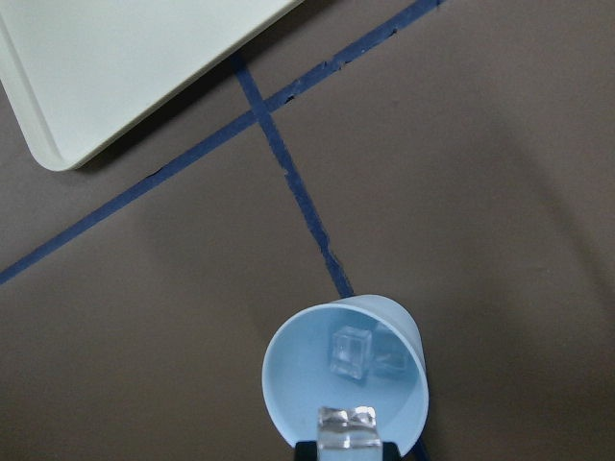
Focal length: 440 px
Of the two, the spot at pixel [470, 427] and the spot at pixel [118, 400], which one is farther back?
That's the spot at pixel [118, 400].
Of the two, the spot at pixel [472, 124] and the spot at pixel [63, 447], which one is farther back?
That's the spot at pixel [63, 447].
Of the two, the spot at pixel [417, 305] and the spot at pixel [86, 80], which one is farther back?
That's the spot at pixel [86, 80].
Please report the distance between the lens and the spot at pixel [259, 191].
Close to 0.299m.
